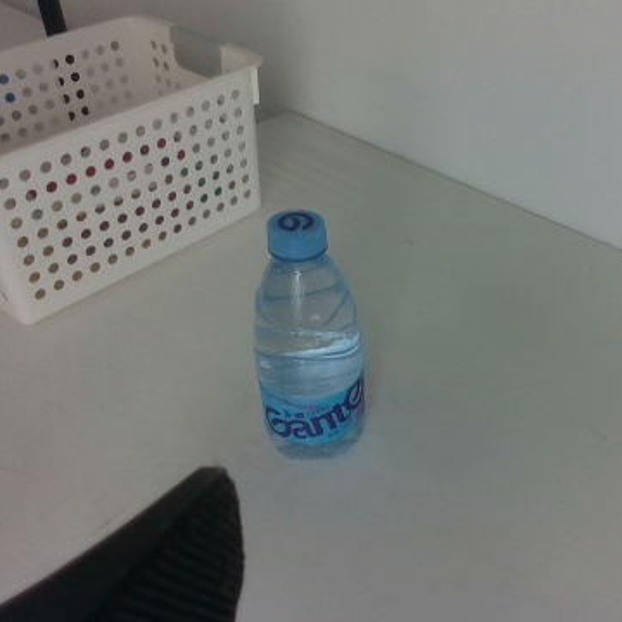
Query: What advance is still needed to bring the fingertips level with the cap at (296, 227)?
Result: 12.0 inches
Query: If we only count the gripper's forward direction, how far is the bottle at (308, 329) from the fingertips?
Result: 11.9 inches
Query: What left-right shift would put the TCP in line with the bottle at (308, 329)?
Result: 3.1 inches to the left
